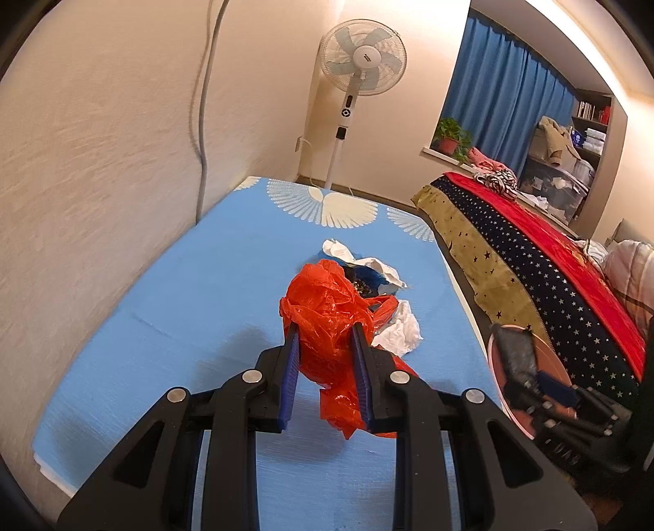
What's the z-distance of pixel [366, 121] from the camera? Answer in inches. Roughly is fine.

52 in

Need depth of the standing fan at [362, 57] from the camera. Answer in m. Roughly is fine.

0.85 m

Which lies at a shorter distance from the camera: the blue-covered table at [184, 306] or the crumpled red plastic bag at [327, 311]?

the crumpled red plastic bag

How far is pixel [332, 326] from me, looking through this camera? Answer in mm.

113 mm

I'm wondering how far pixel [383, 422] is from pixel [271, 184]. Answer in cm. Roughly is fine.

58 cm

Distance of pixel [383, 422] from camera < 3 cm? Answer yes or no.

no

